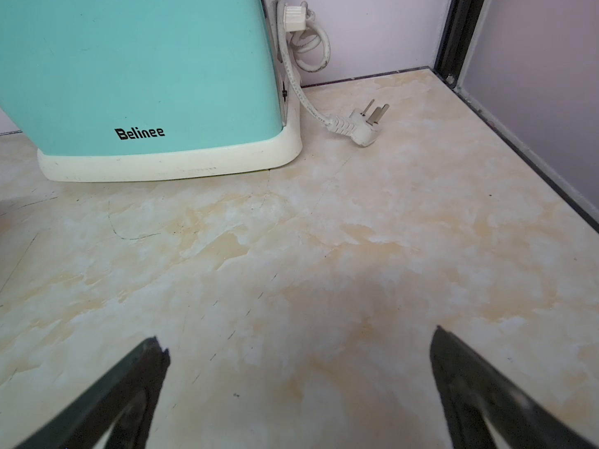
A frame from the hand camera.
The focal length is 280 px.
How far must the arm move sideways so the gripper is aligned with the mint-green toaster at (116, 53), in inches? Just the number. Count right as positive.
-5.6
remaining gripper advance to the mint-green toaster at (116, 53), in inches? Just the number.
6.7
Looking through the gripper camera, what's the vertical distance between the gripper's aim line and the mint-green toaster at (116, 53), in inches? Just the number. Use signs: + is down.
-3.3
